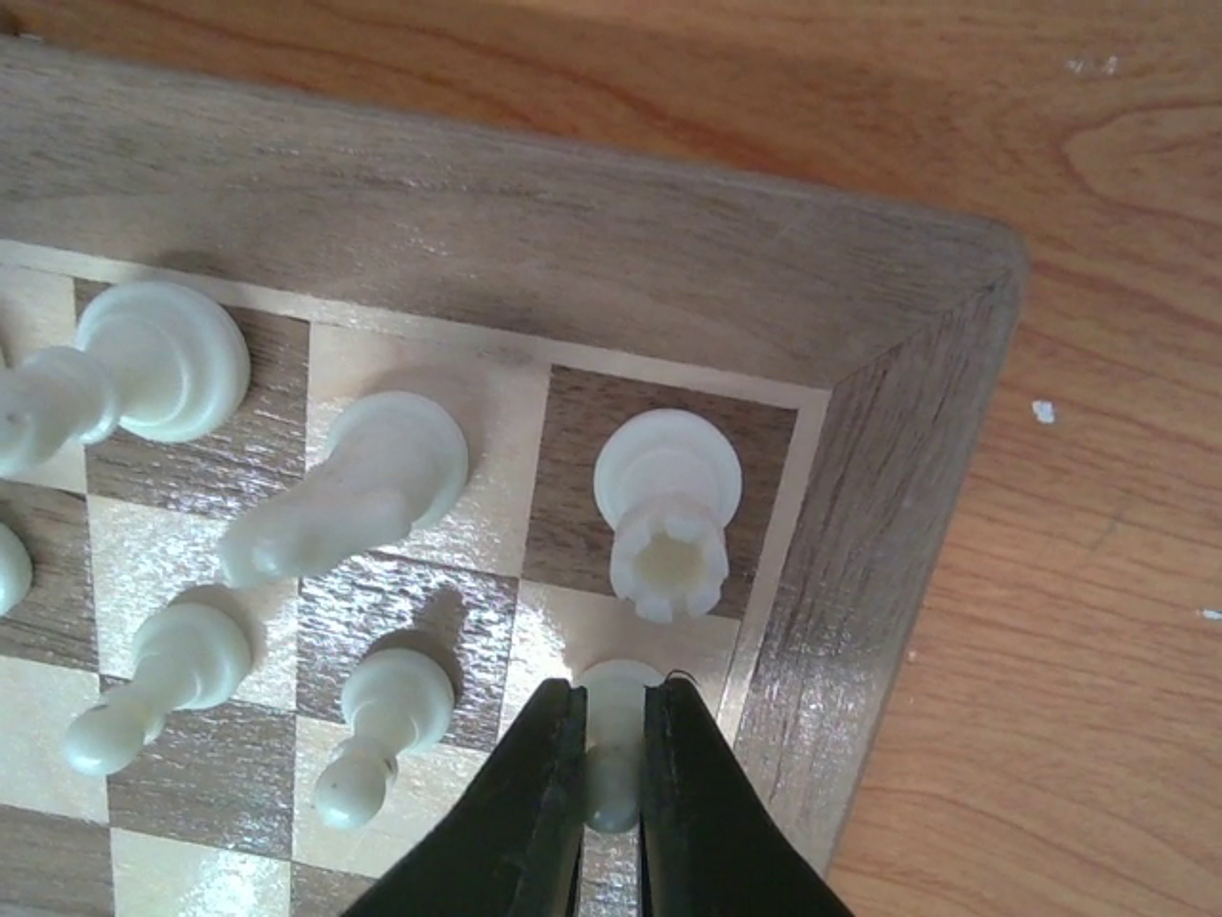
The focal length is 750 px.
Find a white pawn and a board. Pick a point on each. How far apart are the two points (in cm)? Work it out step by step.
White pawn: pixel (396, 698), depth ~ 10.1 cm
Board: pixel (558, 291), depth ~ 8.9 cm
Gap across the image ~ 5.7 cm
Depth gap = 10.1 - 8.9 = 1.2 cm
Total distance = sqrt(gap across the image**2 + depth gap**2) = sqrt(5.7**2 + 1.2**2) = 5.8 cm
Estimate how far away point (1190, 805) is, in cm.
13.6
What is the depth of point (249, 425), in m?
0.097
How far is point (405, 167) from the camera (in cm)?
8.6
